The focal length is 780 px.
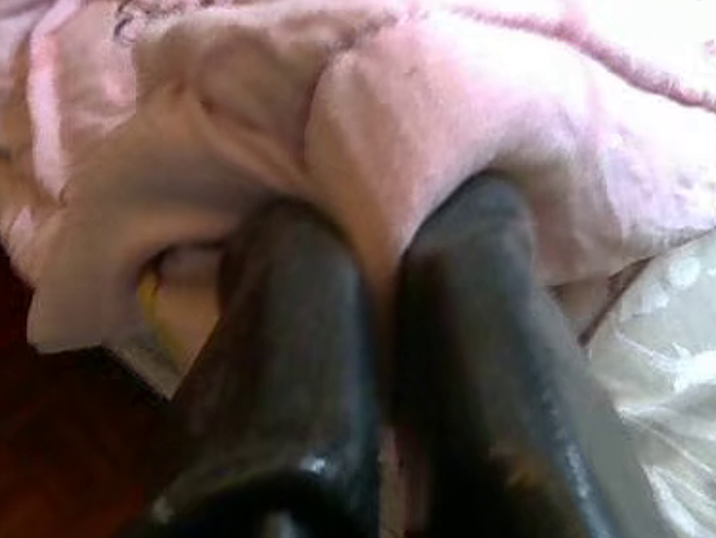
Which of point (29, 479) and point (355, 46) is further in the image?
point (29, 479)

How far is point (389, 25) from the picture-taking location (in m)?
0.08

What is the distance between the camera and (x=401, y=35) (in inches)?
3.18

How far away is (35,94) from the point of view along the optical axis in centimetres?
51.8

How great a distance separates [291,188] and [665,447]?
34.6cm

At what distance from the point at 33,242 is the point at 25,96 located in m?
0.10

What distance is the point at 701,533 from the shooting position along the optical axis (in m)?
0.35

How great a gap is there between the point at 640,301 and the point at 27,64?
16.85 inches

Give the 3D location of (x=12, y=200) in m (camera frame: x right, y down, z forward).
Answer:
(-0.237, -0.046, 0.517)

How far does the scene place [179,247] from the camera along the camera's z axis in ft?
0.33

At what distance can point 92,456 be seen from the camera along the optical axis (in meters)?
0.86

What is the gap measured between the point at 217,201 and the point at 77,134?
45.9 cm

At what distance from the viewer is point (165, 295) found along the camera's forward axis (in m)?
0.10

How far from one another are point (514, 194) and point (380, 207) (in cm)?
1.6

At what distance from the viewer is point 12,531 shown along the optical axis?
2.676ft

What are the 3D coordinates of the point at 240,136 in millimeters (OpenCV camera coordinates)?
(-13, -15, 86)

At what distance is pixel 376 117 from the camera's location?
2.94 inches

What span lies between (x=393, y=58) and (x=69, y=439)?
892 mm

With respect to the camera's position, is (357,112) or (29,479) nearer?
(357,112)

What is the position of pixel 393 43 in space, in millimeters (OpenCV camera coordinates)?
(3, -23, 80)
